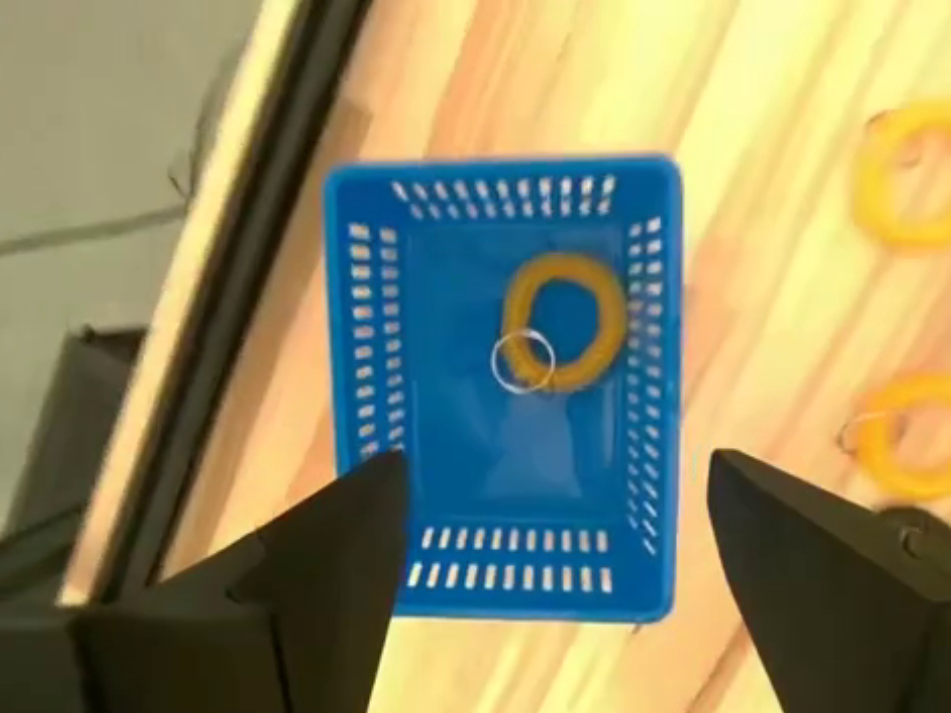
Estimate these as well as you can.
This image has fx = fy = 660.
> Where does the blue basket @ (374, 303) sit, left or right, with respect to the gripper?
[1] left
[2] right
1
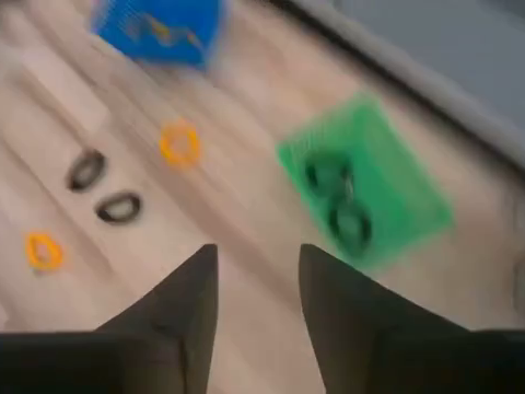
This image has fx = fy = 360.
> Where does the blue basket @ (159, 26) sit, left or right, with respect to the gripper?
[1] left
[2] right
1
